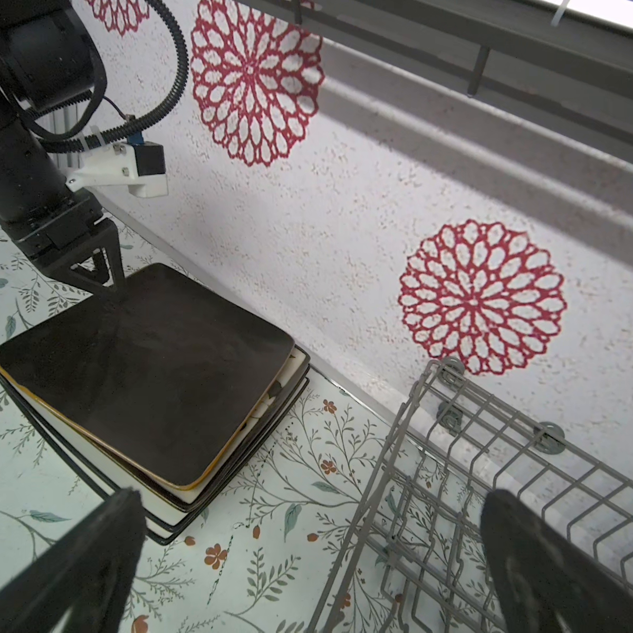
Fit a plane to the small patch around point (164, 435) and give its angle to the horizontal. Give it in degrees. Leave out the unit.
3
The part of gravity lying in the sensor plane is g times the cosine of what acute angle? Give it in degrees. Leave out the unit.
35
